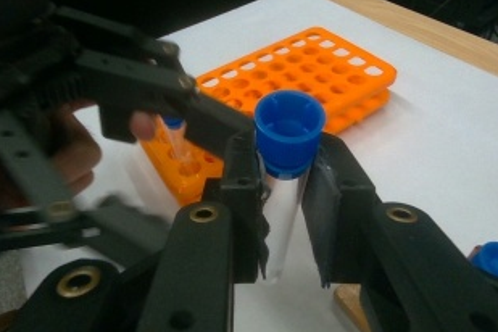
Depth from the camera, the blue cap @ 289,113 as reference: is the orange rack @ 313,63 closer or farther?

farther

Does the orange rack @ 313,63 need to move down or up in the image so that it reaches the blue cap @ 289,113?

down

